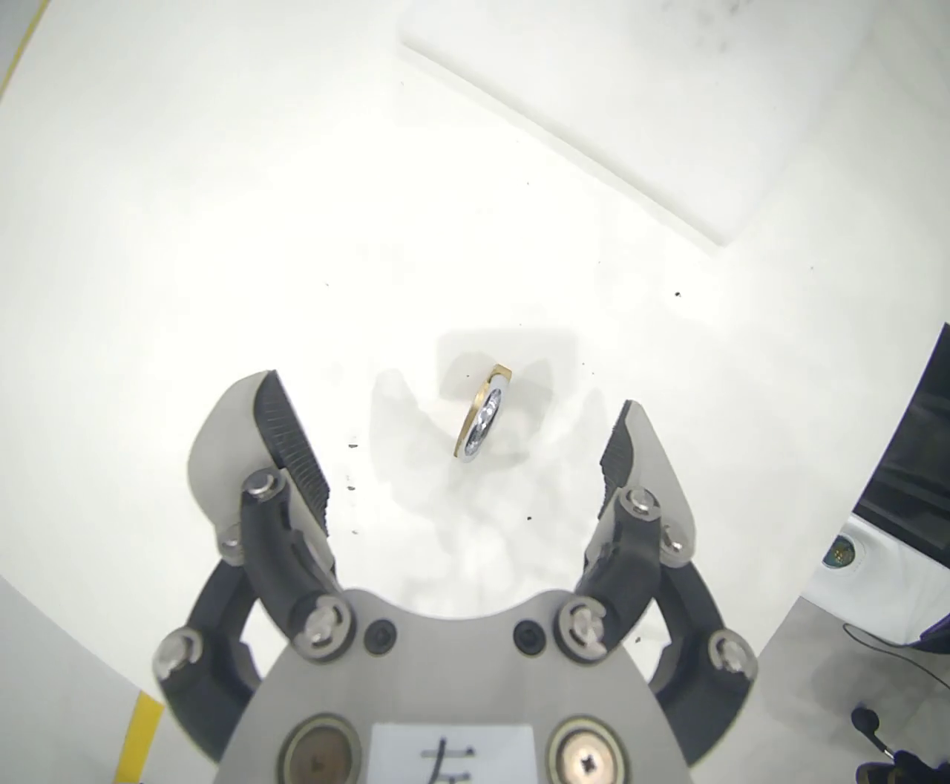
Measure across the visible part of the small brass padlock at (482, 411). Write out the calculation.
Physical span ≈ 5.3 cm
Endpoints: (461, 460), (504, 366)
Apparent span = sqrt((504 - 461)^2 + (460 - 366)^2) = 103 px
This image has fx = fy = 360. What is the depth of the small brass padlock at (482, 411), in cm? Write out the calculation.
Depth = focal length * physical span / apparent span = 360 * 5.3 / 103 = 18.5 cm
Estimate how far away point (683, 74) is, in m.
0.166
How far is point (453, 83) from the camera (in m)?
0.175
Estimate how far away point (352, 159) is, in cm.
18.2
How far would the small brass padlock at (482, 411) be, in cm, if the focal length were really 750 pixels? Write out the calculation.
Depth = focal length * physical span / apparent span = 750 * 5.3 / 103 = 38.6 cm
